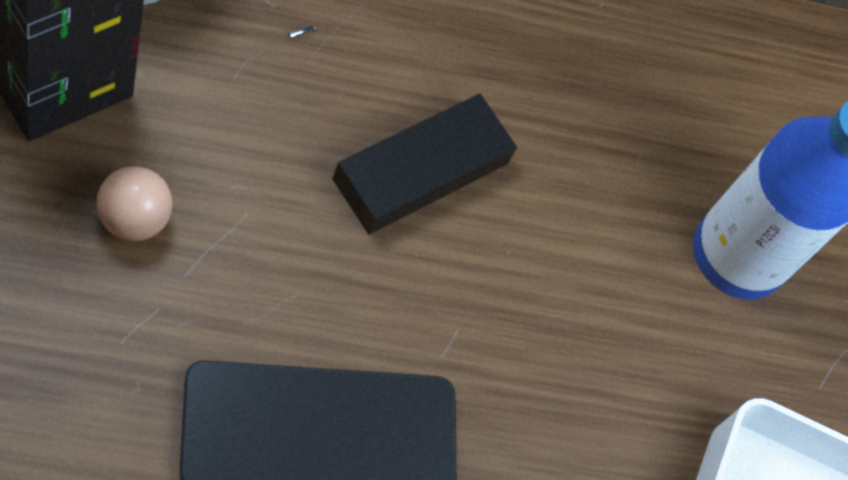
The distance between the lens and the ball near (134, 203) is 93.8 centimetres.
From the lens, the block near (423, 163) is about 100.6 centimetres away.
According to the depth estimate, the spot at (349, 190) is 100.0 centimetres from the camera.
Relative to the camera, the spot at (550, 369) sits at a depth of 99.5 centimetres.
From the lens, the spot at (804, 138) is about 92.5 centimetres away.
